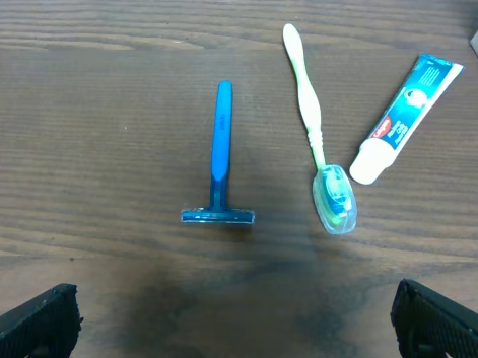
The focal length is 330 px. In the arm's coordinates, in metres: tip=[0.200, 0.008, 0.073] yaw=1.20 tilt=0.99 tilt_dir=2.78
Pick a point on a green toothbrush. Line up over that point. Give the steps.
Green toothbrush: pixel (333, 194)
Going straight down, the gripper lands at: (227, 334)
Gap right in the image ≈ 0.059 m
Gap up in the image ≈ 0.070 m
Image right, in the arm's axes = (cos(yaw), sin(yaw)) = (cos(1.20), sin(1.20)) = (0.362, 0.932)
Image up, in the arm's axes = (-sin(yaw), cos(yaw)) = (-0.932, 0.362)
Move = gap right · image right + gap up · image up = 0.059 · (0.362, 0.932) + 0.070 · (-0.932, 0.362) = (-0.044, 0.080) m
Target = tip + move = (0.200, 0.008) + (-0.044, 0.080) = (0.156, 0.088) m
Length of the move = √((-0.044)² + 0.080²) = 0.091 m
Lined up already (within 0.02 m)? 0.091 ≥ 0.02, so no
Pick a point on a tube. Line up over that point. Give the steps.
Tube: pixel (434, 72)
Going straight down, the gripper lands at: (227, 334)
Gap right in the image ≈ 0.151 m
Gap up in the image ≈ 0.175 m
Image right, in the arm's axes = (cos(yaw), sin(yaw)) = (cos(1.20), sin(1.20)) = (0.362, 0.932)
Image up, in the arm's axes = (-sin(yaw), cos(yaw)) = (-0.932, 0.362)
Move = gap right · image right + gap up · image up = 0.151 · (0.362, 0.932) + 0.175 · (-0.932, 0.362) = (-0.108, 0.204) m
Target = tip + move = (0.200, 0.008) + (-0.108, 0.204) = (0.092, 0.212) m
Length of the move = √((-0.108)² + 0.204²) = 0.231 m
Lined up already (within 0.02 m)? 0.231 ≥ 0.02, so no
